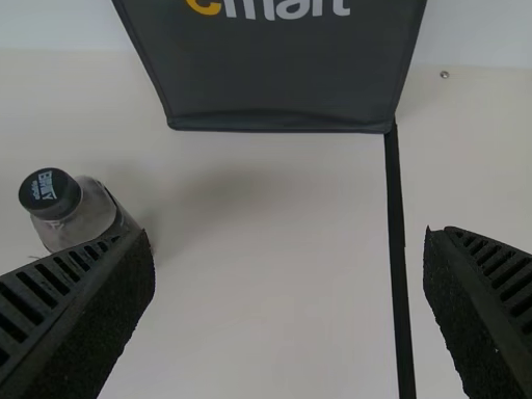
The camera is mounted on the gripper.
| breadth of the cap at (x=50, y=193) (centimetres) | 4.3 |
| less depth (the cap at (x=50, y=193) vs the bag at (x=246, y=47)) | cap |
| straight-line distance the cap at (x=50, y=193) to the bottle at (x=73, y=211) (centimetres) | 2.2 |
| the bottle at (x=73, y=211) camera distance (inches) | 12.8 |
